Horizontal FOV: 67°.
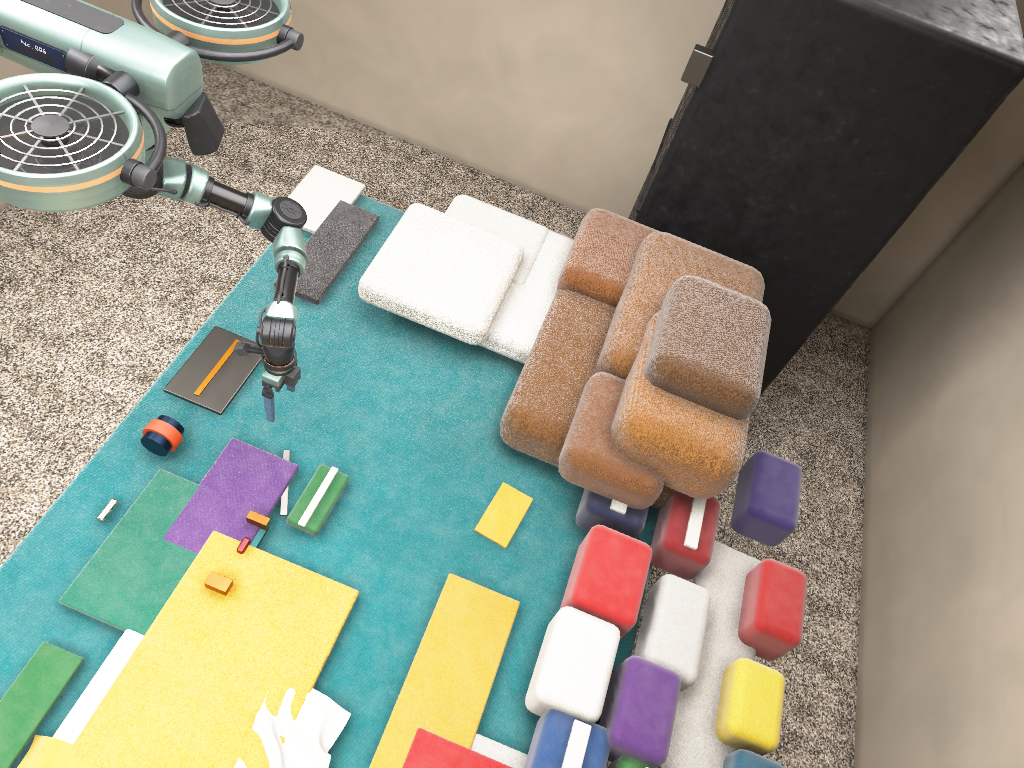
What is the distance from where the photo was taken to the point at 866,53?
2.023m

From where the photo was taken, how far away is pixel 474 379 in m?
2.184

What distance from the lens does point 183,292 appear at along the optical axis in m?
3.079

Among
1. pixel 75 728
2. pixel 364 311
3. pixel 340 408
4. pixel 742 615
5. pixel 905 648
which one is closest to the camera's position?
pixel 75 728

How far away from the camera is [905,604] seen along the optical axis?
263.6 centimetres

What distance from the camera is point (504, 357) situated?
7.397ft

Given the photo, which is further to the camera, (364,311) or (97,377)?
(97,377)

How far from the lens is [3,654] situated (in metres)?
1.529

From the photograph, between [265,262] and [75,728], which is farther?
[265,262]

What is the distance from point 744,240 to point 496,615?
1505 mm

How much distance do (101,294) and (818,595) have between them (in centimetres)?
296.4

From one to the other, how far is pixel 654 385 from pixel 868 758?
157.8 cm

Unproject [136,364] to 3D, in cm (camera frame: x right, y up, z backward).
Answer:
(-137.9, 7.2, -284.2)

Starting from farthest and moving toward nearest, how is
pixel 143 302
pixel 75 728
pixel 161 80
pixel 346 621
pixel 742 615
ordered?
pixel 143 302
pixel 742 615
pixel 346 621
pixel 75 728
pixel 161 80

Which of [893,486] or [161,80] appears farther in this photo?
[893,486]

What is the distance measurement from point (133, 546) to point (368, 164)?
2.528 meters

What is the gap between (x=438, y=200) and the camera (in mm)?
3729

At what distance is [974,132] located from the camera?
208.4 cm

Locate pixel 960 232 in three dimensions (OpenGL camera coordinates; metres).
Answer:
(1.939, 0.655, -3.346)

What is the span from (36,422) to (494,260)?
1.681 metres

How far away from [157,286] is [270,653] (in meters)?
1.955

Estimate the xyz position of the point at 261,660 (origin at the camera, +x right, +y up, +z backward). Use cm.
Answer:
(-52.0, -57.3, -160.5)

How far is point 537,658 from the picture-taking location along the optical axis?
1758 millimetres
